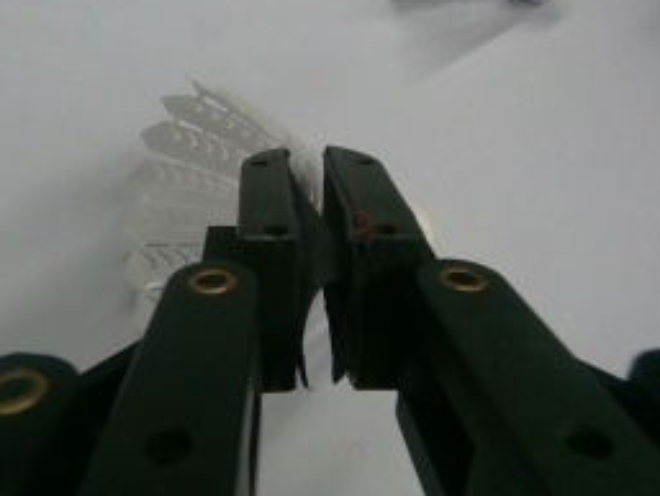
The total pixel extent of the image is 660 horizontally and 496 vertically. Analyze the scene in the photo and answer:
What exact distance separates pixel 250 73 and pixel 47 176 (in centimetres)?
7.2

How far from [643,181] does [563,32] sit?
7.2cm

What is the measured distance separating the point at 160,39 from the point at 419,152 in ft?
0.307

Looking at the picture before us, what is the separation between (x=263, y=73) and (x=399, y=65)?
53mm

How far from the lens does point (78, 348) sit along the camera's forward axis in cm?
13.3

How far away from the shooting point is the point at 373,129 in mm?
190

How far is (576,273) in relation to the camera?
0.649ft

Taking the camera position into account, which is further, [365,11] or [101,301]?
[365,11]

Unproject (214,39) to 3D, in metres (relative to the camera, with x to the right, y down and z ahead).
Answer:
(-0.038, -0.069, 0.180)

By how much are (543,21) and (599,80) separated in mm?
34

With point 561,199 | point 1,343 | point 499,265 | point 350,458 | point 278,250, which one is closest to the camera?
point 278,250

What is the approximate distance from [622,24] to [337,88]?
0.153 meters

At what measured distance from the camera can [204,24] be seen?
7.12 inches

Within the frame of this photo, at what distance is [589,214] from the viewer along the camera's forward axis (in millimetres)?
210

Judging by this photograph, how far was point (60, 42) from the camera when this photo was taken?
0.160 meters

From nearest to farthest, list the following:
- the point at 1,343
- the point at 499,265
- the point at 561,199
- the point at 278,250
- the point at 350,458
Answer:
the point at 278,250
the point at 1,343
the point at 350,458
the point at 499,265
the point at 561,199

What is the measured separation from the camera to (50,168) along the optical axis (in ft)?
0.479

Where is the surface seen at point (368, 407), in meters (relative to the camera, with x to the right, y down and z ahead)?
(0.010, 0.044, 0.156)

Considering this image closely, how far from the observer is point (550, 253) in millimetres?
197

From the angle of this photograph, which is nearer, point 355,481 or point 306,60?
point 355,481

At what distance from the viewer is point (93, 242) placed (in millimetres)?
144

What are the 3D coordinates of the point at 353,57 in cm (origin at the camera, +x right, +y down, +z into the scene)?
(0.8, -6.8, 19.8)

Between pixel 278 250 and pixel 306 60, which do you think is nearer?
pixel 278 250
